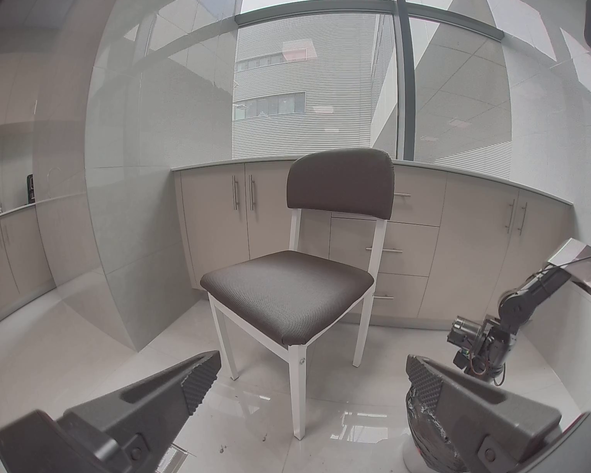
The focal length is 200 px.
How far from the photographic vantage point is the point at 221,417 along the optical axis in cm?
47.5

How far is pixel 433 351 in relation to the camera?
2.319ft

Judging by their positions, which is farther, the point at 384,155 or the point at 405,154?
the point at 405,154

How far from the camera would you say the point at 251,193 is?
2.810 ft

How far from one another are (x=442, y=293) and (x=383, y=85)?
1.313 meters

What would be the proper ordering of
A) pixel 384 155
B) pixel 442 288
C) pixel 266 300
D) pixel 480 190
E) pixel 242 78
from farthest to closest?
pixel 242 78 → pixel 442 288 → pixel 480 190 → pixel 384 155 → pixel 266 300

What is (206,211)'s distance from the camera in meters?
0.937

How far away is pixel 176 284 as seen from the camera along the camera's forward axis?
984 mm

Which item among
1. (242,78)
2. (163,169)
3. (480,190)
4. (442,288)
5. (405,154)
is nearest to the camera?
(480,190)

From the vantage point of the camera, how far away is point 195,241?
100.1 cm

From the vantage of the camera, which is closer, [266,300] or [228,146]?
[266,300]

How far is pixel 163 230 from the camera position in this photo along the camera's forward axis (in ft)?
2.956

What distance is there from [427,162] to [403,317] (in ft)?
2.895

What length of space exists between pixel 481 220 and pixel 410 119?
0.701 m

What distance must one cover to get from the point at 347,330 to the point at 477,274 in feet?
2.236

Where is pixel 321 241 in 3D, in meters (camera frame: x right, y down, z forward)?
(0.108, 0.021, 0.838)

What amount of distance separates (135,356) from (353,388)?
0.964 meters

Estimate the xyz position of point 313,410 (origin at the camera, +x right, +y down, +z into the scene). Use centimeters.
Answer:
(5.3, 57.3, 51.0)

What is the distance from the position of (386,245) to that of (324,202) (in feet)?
1.113

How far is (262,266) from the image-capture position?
585mm

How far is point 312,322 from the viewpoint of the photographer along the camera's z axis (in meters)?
0.345

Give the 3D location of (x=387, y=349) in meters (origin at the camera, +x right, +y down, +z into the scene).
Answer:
(0.417, 0.509, 0.765)

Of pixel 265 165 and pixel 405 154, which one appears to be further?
pixel 405 154
